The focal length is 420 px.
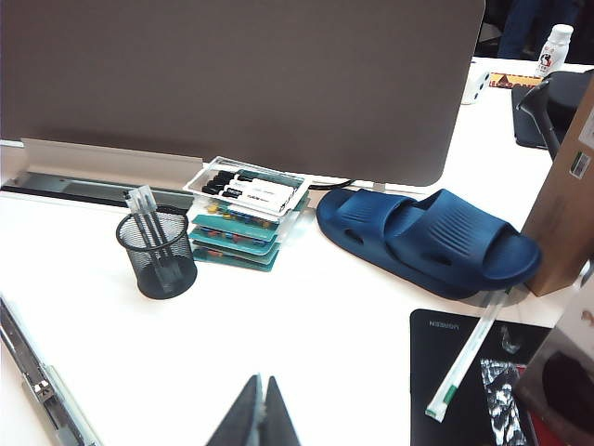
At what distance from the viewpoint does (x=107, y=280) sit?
61.0cm

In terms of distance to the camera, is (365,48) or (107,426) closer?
(107,426)

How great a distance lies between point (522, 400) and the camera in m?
0.46

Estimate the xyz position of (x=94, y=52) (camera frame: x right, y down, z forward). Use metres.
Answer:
(-0.346, -0.281, 0.705)

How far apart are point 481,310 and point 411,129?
0.977ft

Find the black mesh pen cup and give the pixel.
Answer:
(157, 254)

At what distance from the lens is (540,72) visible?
110.1cm

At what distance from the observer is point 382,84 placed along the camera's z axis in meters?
0.64

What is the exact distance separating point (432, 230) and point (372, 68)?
0.862 ft

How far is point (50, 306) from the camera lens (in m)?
0.57

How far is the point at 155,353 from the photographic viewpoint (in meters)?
0.52

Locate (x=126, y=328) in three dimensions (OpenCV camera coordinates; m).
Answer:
(-0.226, 0.137, 0.546)

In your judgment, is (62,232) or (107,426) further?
(62,232)

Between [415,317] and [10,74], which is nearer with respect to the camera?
[415,317]

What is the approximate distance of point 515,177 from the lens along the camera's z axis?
0.80 meters

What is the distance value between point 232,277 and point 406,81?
0.39 meters

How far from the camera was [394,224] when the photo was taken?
0.59m

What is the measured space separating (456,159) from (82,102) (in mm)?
722
